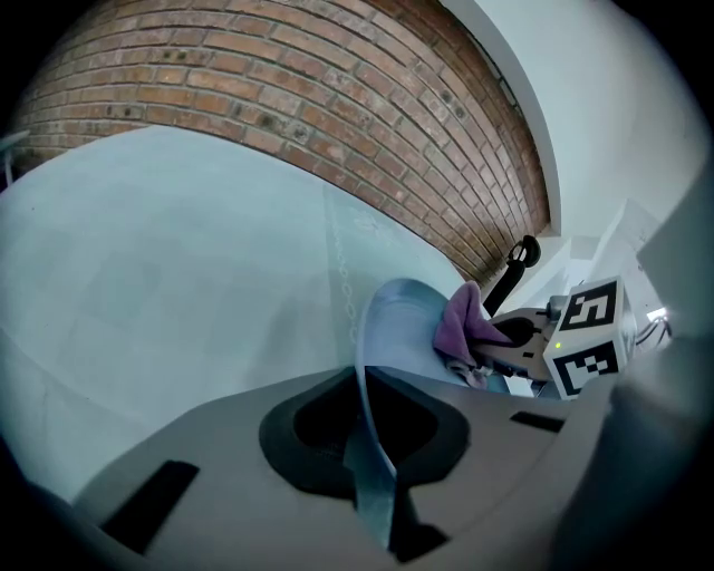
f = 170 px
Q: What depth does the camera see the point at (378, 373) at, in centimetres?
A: 9.8
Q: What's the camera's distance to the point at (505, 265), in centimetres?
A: 98.3
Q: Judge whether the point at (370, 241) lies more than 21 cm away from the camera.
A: Yep.
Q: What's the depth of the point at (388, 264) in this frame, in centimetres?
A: 29.2
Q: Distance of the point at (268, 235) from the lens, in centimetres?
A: 16.7
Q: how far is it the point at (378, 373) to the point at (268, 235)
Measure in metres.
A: 0.169
